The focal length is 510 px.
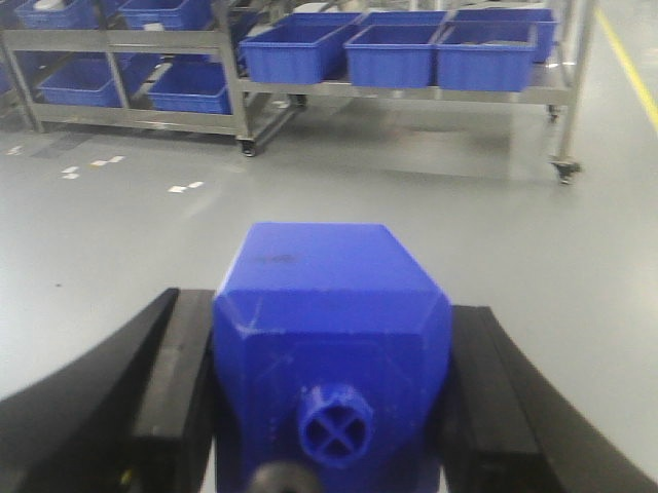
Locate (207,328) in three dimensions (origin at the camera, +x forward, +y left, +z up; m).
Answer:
(0.102, 0.022, -0.021)

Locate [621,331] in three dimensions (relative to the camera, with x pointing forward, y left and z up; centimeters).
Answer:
(139.2, -83.2, -29.5)

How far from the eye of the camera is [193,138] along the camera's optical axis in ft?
9.00

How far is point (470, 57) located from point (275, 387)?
78.80 inches

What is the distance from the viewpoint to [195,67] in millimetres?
2682

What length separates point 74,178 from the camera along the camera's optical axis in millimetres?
2445

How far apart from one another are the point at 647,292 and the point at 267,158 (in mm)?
1638

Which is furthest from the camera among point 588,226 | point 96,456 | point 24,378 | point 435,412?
point 588,226

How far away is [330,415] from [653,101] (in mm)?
3202

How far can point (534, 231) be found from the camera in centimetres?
181.4

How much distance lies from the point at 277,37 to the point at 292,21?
0.749 feet

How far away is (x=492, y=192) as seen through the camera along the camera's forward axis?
6.744 ft

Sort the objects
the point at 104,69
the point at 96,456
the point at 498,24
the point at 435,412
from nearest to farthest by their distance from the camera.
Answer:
the point at 96,456
the point at 435,412
the point at 498,24
the point at 104,69

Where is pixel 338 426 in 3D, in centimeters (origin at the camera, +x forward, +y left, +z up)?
(8.4, -0.4, -3.4)

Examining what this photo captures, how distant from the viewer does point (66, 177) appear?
2462 millimetres

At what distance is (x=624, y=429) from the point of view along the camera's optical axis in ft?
3.77

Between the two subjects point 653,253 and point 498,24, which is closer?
point 653,253

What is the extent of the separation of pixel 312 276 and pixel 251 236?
3.6 cm

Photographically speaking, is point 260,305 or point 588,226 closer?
point 260,305

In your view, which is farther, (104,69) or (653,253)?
(104,69)

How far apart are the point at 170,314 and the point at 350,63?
206.6cm

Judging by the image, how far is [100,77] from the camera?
2.83 metres

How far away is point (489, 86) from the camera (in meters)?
1.92
